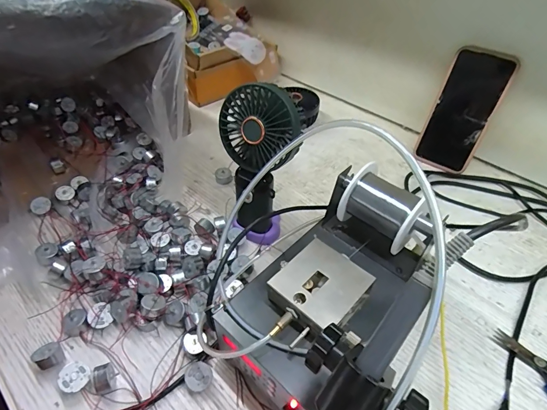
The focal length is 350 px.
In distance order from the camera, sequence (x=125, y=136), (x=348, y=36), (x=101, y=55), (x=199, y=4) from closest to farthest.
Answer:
(x=101, y=55)
(x=125, y=136)
(x=348, y=36)
(x=199, y=4)

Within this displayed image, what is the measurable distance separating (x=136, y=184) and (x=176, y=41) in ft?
0.62

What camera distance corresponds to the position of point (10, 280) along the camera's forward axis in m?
0.38

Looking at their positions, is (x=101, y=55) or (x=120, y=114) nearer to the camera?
(x=101, y=55)

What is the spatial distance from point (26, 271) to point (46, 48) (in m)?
0.24

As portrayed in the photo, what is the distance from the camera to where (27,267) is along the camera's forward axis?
0.38m

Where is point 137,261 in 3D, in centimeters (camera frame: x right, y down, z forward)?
(-14.9, 6.2, 38.0)

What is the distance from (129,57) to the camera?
525 mm

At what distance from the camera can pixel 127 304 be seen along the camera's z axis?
0.34m

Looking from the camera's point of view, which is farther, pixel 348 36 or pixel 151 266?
pixel 348 36

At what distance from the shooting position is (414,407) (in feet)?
0.58

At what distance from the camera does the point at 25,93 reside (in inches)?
22.94

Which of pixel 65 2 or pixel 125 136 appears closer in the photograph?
pixel 65 2

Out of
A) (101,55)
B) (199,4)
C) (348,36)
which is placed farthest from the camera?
(199,4)

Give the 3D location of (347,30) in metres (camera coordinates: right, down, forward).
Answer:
(0.129, -0.304, 0.604)

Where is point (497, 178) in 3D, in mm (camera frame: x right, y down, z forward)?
(335, -40, 517)

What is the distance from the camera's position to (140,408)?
0.982ft

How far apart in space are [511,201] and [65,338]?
0.57m

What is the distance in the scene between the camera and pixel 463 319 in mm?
363

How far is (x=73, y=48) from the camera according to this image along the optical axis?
36.3cm

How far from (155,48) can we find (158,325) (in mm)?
388

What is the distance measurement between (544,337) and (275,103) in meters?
0.36

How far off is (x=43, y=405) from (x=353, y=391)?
0.938 ft
